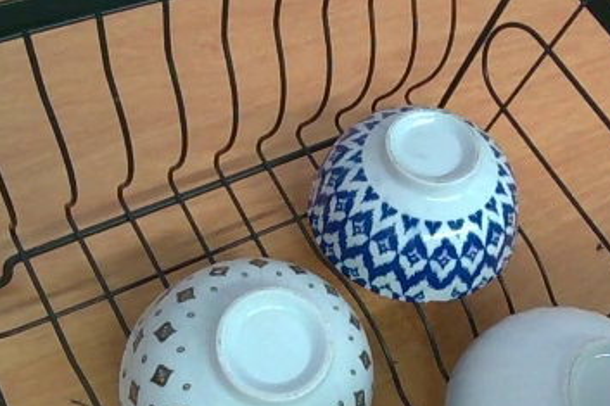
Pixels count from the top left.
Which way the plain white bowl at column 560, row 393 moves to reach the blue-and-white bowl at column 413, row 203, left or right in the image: left.
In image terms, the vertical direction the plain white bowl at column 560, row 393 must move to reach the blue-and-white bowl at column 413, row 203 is up.
